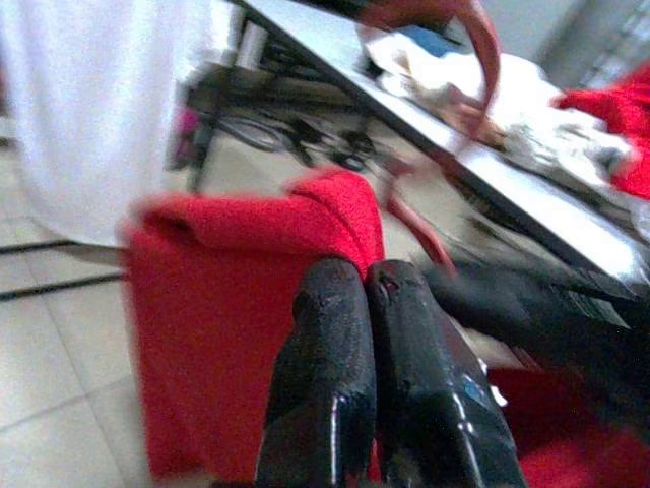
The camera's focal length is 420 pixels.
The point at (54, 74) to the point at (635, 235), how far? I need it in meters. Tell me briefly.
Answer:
Around 0.991 meters.
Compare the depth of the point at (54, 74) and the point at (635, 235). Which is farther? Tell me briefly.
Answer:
Looks like the point at (54, 74).
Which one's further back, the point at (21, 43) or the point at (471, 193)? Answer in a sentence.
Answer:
The point at (21, 43) is further.
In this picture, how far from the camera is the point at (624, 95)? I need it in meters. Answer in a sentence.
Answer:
That's 0.643 meters.
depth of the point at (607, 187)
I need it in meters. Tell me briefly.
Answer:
0.600 meters, roughly.
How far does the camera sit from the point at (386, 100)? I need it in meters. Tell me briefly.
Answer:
Roughly 0.613 meters.
